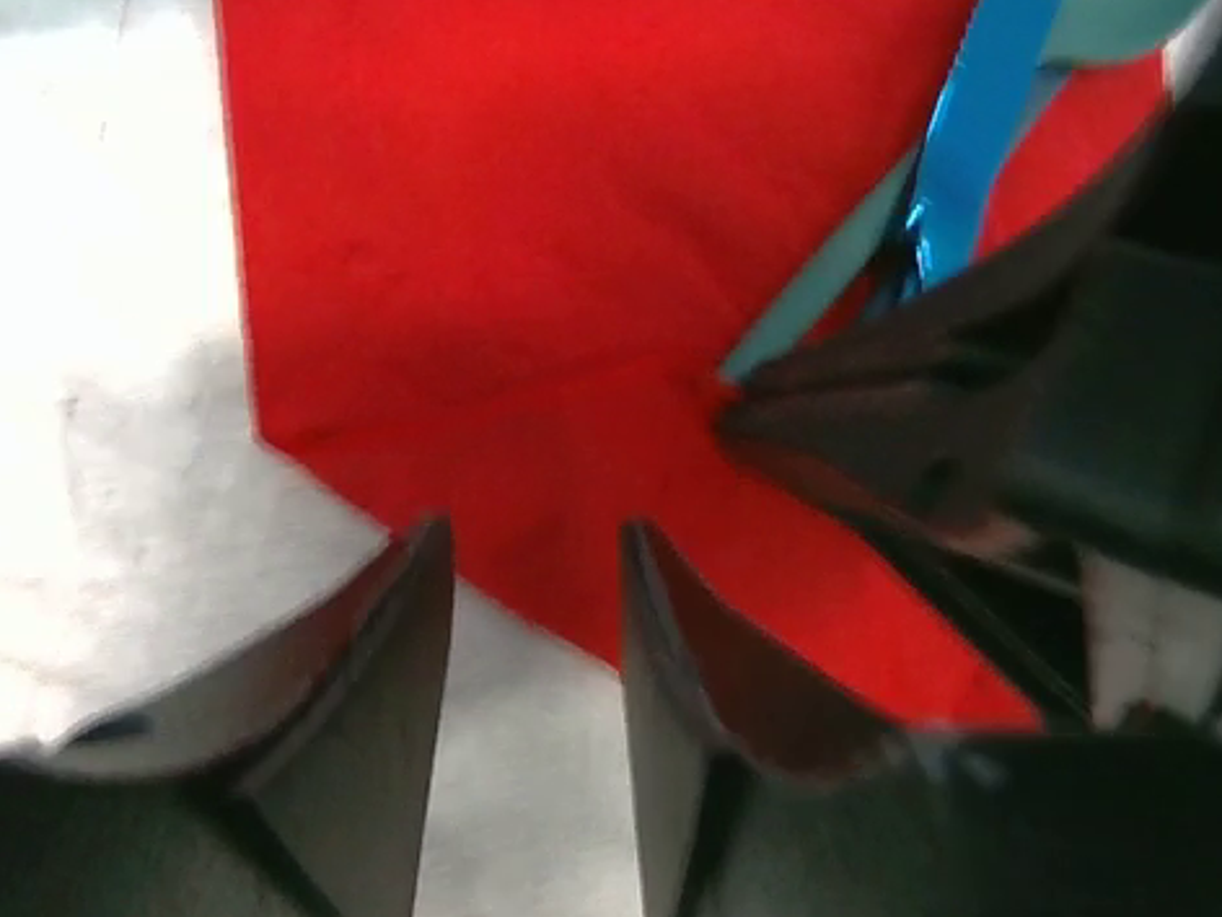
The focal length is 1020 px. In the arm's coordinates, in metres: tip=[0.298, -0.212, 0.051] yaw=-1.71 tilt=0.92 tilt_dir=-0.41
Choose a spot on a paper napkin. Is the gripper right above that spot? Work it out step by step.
Paper napkin: pixel (576, 169)
Going straight down, the gripper lands at: (478, 505)
Offset right in the picture ≈ 0.018 m
Offset up in the picture ≈ 0.061 m
Picture right, in the arm's axes = (cos(yaw), sin(yaw)) = (cos(-1.71), sin(-1.71)) = (-0.139, -0.990)
Picture up, in the arm's axes = (-sin(yaw), cos(yaw)) = (0.990, -0.139)
Move = offset right × picture right + offset up × picture up = 0.018 × (-0.139, -0.990) + 0.061 × (0.990, -0.139) = (0.058, -0.026) m
New position = tip + move = (0.298, -0.212) + (0.058, -0.026) = (0.356, -0.238) m
Distance to move = √(0.058² + (-0.026)²) = 0.064 m
Lined up (within 0.02 m)? 0.064 ≥ 0.02, so no
